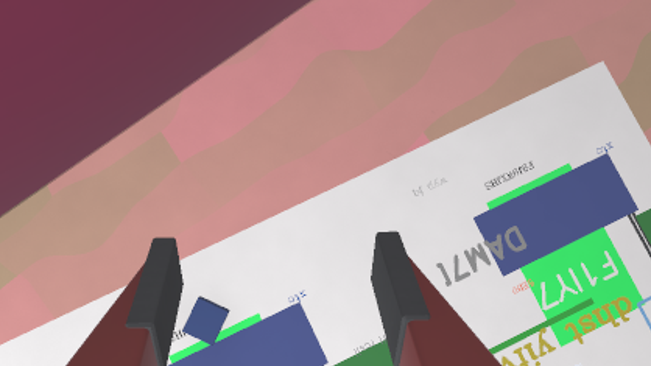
viewer distance to pixel (251,70) (cm): 34.4
far object pixel (310,344) vs pixel (134,102): pixel (134,102)
viewer distance to the block at (206,320) (cm): 30.2
